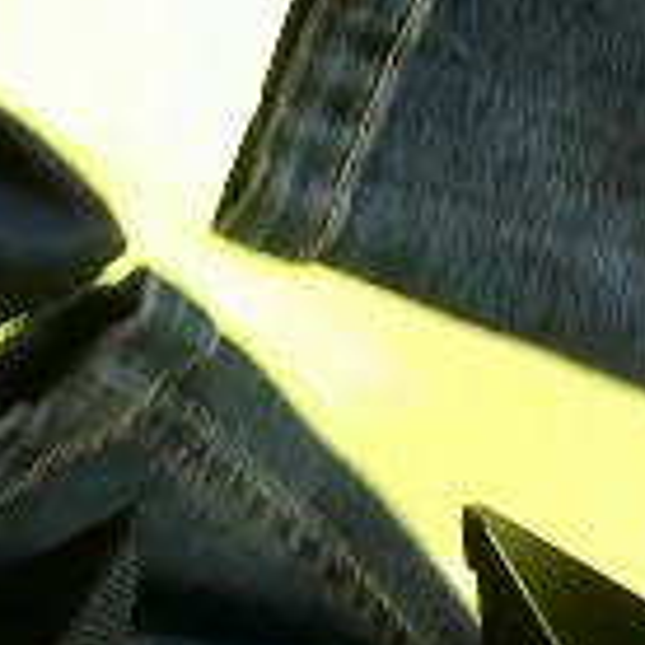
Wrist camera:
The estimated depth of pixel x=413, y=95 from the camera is 9.4 inches.
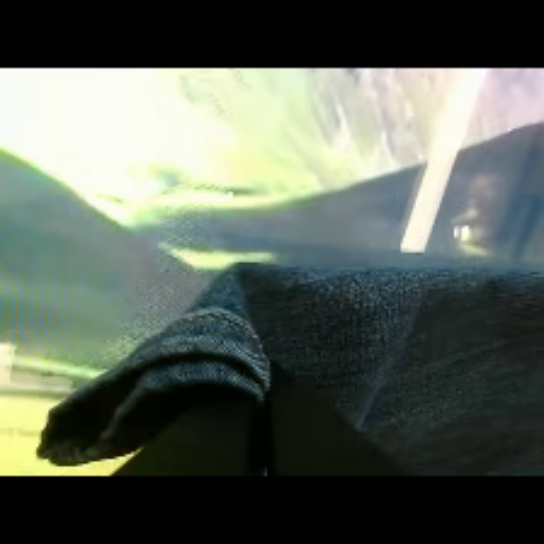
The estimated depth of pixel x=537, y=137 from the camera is 13.3 inches.
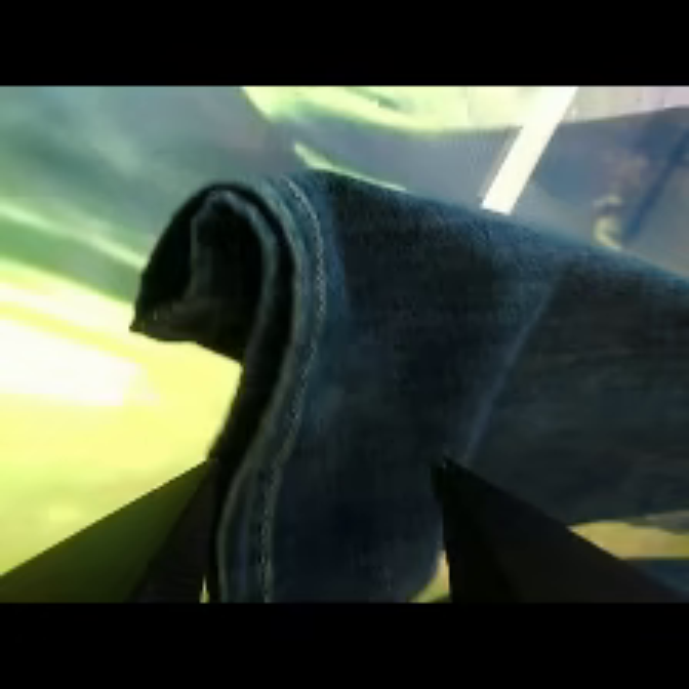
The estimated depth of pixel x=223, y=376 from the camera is 11.3 inches.
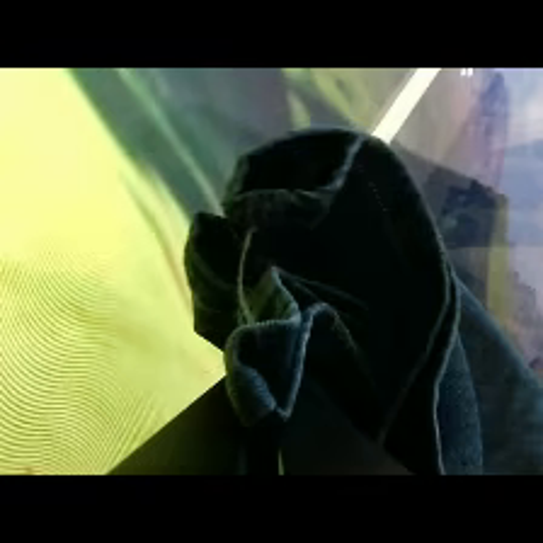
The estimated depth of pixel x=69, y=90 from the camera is 8.3 inches.
